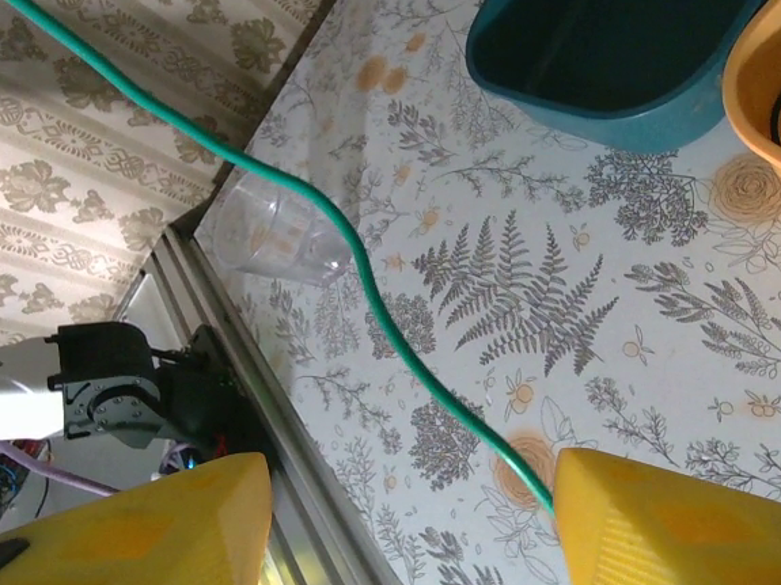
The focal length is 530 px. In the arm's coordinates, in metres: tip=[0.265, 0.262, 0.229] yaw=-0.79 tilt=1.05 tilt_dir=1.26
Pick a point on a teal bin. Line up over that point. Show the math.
Teal bin: at (609, 42)
Where the gripper would land: (695, 500)
Gap right in the image ≈ 0.014 m, after correcting for the viewing angle (in raw pixels, the point is left of the landing spot)
Gap up in the image ≈ 0.277 m
Image right, in the arm's axes = (cos(yaw), sin(yaw)) = (cos(-0.79), sin(-0.79)) = (0.704, -0.710)
Image up, in the arm's axes = (-sin(yaw), cos(yaw)) = (0.710, 0.704)
Move = gap right × image right + gap up × image up = 0.014 × (0.704, -0.710) + 0.277 × (0.710, 0.704) = (0.207, 0.185) m
Goal = tip + move = (0.265, 0.262) + (0.207, 0.185) = (0.472, 0.447) m
Length of the move = √(0.207² + 0.185²) = 0.278 m
Lined up before moving (within 0.02 m)? 0.278 ≥ 0.02, so no
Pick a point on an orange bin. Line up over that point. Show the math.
Orange bin: at (780, 69)
Where the gripper would land: (695, 500)
Gap right in the image ≈ 0.088 m
Gap up in the image ≈ 0.184 m
Image right, in the arm's axes = (cos(yaw), sin(yaw)) = (cos(-0.79), sin(-0.79)) = (0.704, -0.710)
Image up, in the arm's axes = (-sin(yaw), cos(yaw)) = (0.710, 0.704)
Move = gap right × image right + gap up × image up = 0.088 × (0.704, -0.710) + 0.184 × (0.710, 0.704) = (0.193, 0.067) m
Goal = tip + move = (0.265, 0.262) + (0.193, 0.067) = (0.458, 0.329) m
Length of the move = √(0.193² + 0.067²) = 0.204 m
Lined up before moving (within 0.02 m)? 0.204 ≥ 0.02, so no
